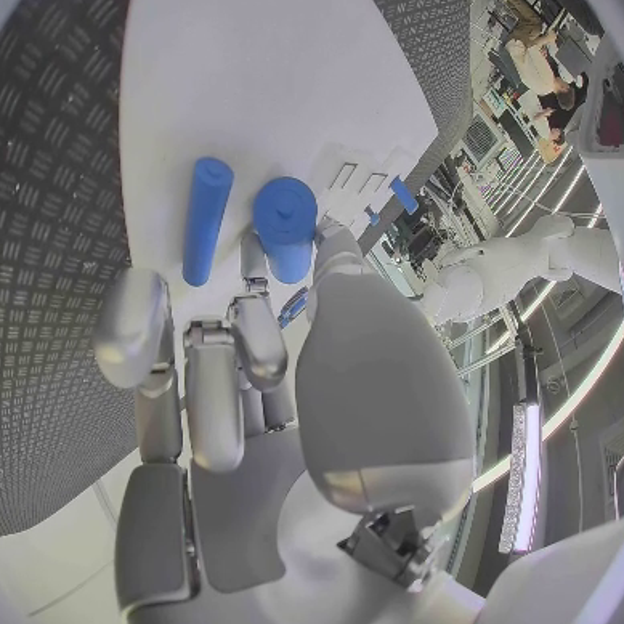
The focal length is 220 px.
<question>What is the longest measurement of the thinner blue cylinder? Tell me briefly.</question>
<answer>It measures roughly 4.7 centimeters.</answer>
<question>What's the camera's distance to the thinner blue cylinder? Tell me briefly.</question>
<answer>I'd estimate 6.9 centimeters.</answer>
